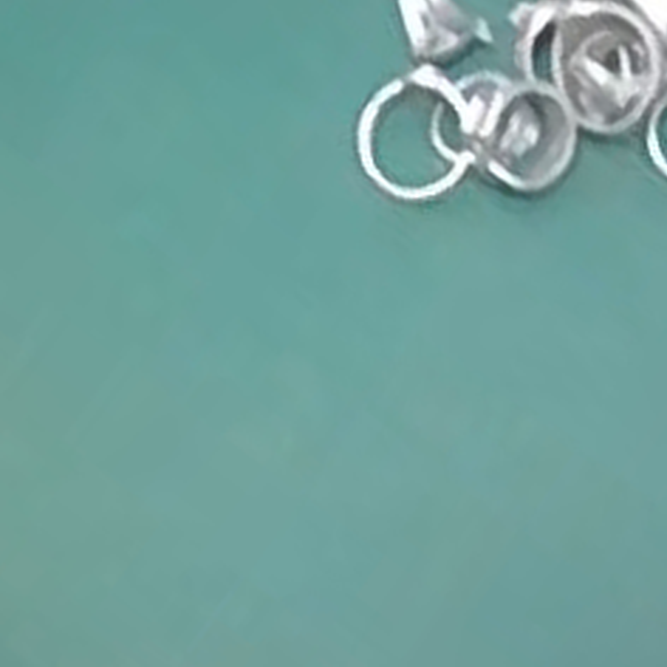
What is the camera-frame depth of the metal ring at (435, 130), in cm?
38.4
